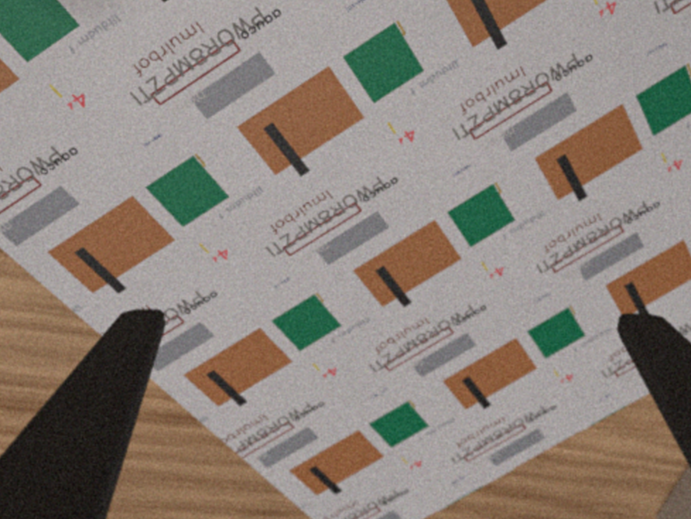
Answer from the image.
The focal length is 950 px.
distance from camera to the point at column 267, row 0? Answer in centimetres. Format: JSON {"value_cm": 21.0}
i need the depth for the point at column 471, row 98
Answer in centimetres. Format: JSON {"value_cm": 23.8}
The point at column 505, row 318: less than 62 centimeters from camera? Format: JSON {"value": true}
